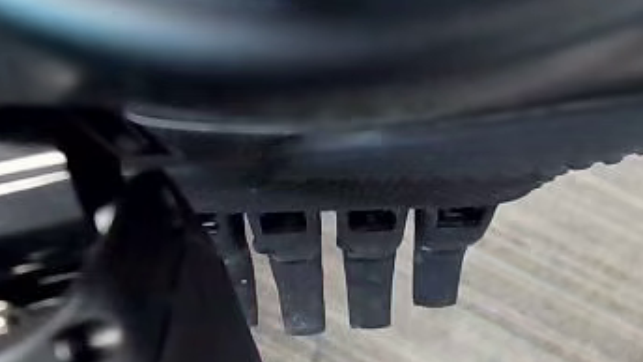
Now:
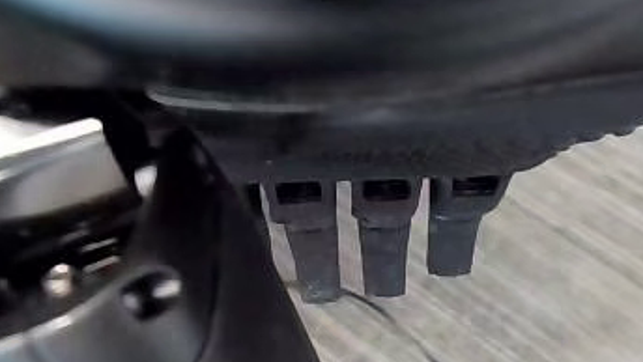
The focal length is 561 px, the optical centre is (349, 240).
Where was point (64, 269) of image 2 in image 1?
moved
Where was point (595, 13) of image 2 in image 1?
on the gripper
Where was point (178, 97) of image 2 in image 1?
on the gripper
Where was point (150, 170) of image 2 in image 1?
moved
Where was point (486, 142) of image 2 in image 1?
on the gripper
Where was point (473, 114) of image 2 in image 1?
on the gripper
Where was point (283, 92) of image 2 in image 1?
on the gripper
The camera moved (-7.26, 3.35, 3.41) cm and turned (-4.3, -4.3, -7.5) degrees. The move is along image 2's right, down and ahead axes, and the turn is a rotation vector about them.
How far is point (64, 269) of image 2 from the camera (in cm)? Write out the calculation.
Match in image 1: it moved, so can't triangulate
Depth by eye ≈ 5.6 cm
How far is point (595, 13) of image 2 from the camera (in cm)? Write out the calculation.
Match in image 1: it moves with the camera, so can't triangulate
Depth by eye ≈ 5.2 cm
